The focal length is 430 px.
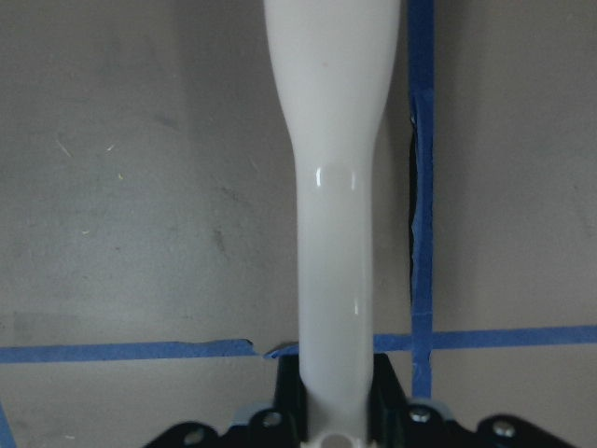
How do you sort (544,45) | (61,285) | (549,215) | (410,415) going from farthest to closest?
(61,285) → (549,215) → (544,45) → (410,415)

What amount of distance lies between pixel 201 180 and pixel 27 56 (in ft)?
0.29

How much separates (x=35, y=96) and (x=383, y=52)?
0.15 m

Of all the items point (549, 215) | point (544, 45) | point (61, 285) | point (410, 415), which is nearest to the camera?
point (410, 415)

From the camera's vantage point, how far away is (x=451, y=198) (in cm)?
18.7

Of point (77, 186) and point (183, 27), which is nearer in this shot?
point (183, 27)

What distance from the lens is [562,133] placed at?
0.17m

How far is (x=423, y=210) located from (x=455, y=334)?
6.5cm

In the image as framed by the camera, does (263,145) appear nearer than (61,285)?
Yes

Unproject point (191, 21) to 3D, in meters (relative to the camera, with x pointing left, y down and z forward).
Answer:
(0.043, -0.081, 0.172)

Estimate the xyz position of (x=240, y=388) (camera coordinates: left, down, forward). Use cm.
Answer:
(3.1, 8.6, 22.7)

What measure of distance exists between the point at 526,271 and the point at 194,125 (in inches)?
6.33

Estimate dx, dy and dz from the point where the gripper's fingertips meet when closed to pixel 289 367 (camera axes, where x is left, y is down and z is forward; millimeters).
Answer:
(16, -10, -14)

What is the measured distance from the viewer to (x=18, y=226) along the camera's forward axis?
0.21m

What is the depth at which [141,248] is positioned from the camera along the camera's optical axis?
0.20 meters

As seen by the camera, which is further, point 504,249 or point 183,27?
point 504,249

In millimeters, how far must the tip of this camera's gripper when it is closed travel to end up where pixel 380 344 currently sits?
59

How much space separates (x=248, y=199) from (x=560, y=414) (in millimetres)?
191

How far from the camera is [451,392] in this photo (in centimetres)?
21.9

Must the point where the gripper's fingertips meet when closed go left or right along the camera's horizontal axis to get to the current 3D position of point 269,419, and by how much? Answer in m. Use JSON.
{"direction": "left", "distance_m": 0.020}

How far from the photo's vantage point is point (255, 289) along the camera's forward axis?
0.21 metres

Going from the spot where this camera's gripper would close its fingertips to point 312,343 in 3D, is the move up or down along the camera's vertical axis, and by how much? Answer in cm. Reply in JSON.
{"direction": "up", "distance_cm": 2.2}

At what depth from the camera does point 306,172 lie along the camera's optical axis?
127 mm

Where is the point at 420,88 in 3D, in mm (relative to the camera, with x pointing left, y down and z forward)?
(-48, -55, 173)

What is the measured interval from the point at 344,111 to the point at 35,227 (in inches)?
6.49

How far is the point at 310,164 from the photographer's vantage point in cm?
12.6

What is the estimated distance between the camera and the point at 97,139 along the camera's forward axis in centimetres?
18.9
